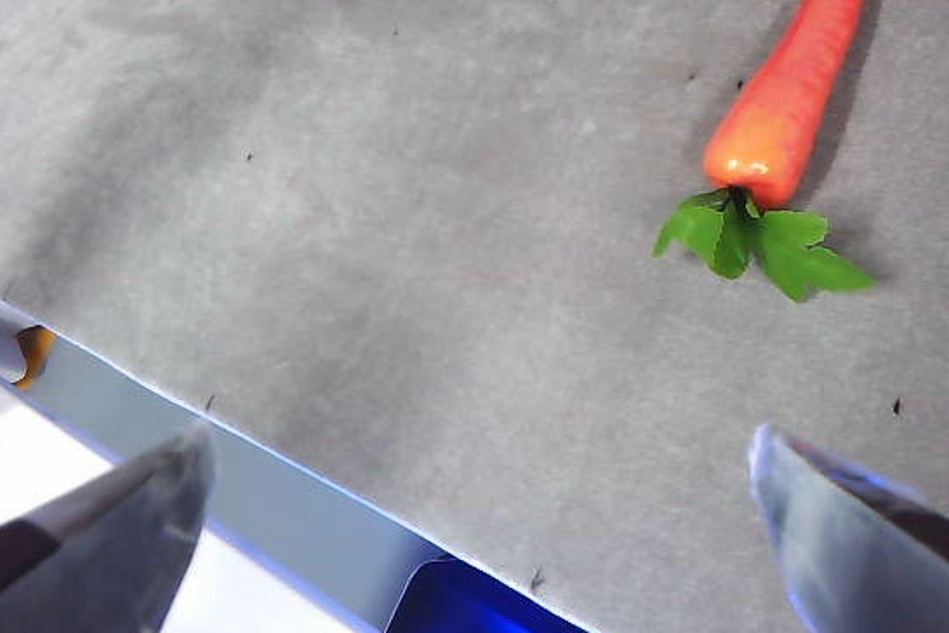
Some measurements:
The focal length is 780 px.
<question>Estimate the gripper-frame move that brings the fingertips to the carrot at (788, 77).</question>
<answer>You'd move 127 mm right, 38 mm up and 230 mm forward.</answer>
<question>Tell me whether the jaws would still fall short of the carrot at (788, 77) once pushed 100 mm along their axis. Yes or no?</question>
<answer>Yes</answer>
